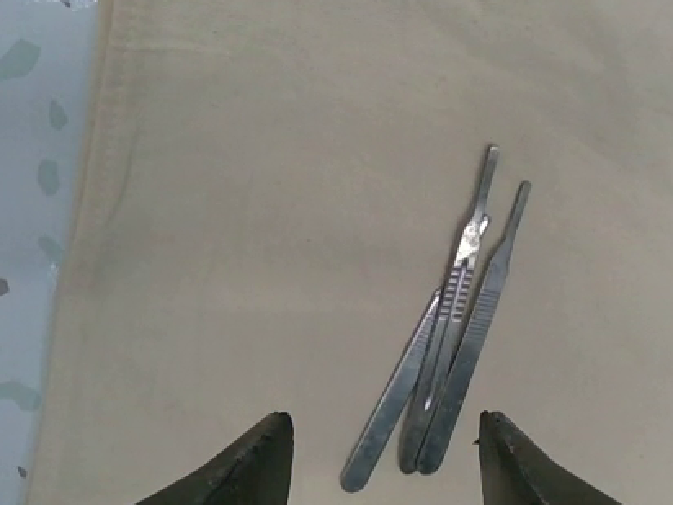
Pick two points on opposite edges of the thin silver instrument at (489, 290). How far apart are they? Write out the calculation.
Real size ≈ 12.6 cm
Edge pixels: (425, 472), (528, 181)
Size in pixels = √((528 - 425)² + (472 - 181)²) = 309 px
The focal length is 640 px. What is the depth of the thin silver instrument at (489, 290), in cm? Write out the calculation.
Distance from the camera = focal length · real size / size in pixels = 640 · 12.6 / 309 = 26.1 cm
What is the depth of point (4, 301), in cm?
21.5
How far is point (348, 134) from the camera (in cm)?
21.6
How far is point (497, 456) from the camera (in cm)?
11.7
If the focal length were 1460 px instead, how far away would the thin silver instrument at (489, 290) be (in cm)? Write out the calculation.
Distance from the camera = focal length · real size / size in pixels = 1460 · 12.6 / 309 = 59.5 cm
